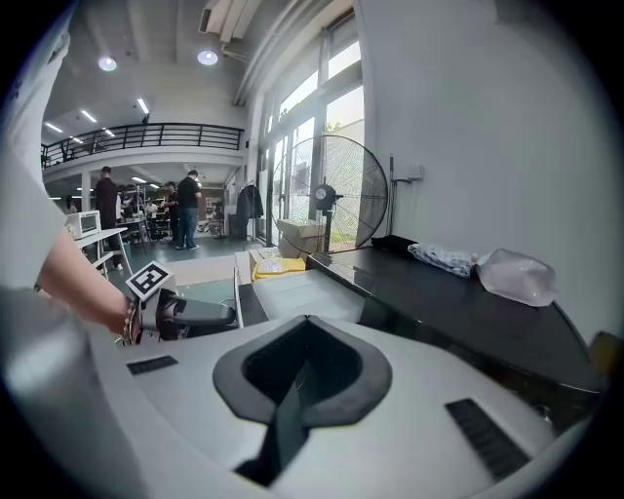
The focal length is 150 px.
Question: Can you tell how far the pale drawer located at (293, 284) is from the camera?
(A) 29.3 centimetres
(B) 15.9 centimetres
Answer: (A)

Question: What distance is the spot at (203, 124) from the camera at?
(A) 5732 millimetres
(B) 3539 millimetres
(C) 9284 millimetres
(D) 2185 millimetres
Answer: (B)

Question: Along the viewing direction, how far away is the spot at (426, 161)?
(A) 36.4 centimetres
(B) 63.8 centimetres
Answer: (B)

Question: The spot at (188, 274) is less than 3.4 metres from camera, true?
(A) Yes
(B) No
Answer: (A)

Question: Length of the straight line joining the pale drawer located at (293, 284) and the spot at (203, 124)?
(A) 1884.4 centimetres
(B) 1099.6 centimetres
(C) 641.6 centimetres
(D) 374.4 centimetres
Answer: (C)

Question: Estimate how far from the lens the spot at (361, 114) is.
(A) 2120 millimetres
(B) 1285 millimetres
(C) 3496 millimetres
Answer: (B)

